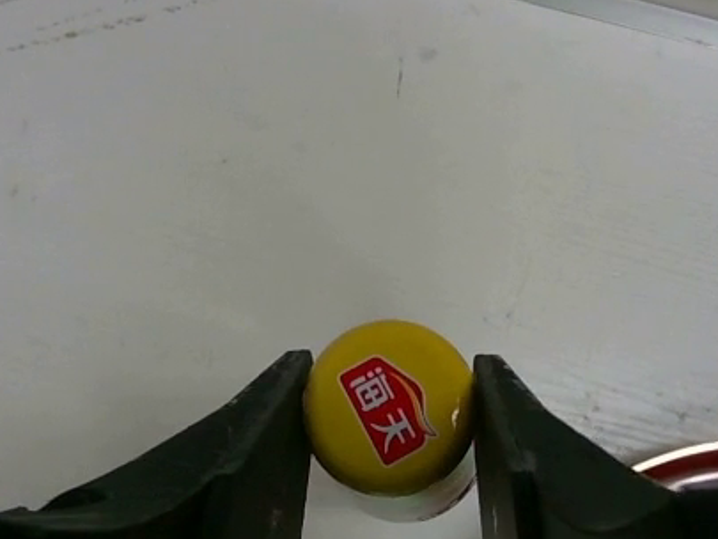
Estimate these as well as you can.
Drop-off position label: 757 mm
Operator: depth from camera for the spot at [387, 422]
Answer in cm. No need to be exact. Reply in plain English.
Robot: I'd say 12 centimetres.
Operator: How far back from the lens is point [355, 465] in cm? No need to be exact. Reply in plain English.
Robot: The camera is 12 centimetres from point [355, 465].
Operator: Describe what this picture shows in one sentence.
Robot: Two dark gripper fingers are on either side of a container with a yellow cap bearing a red logo, above a scuffed white surface, with part of a red-and-silver rimmed object at the lower right.
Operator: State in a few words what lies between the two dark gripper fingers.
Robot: A round yellow cap
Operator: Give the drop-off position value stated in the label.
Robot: 757 mm
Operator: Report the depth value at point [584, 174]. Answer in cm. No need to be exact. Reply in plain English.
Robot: Close to 34 centimetres.
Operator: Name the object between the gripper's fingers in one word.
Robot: Bottle
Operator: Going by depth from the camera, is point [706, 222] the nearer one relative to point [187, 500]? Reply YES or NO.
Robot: NO
